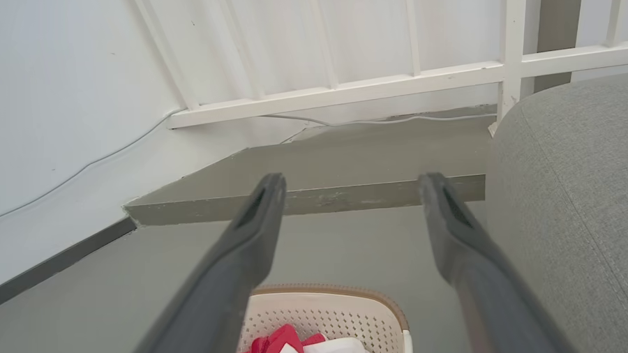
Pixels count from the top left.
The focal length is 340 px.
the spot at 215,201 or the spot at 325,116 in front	The spot at 215,201
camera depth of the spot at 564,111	36.6 cm
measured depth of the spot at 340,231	77.6 cm
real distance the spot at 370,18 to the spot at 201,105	51.9 cm
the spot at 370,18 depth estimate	90.4 cm
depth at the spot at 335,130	102.7 cm
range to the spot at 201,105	92.2 cm
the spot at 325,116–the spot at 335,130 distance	6.3 cm
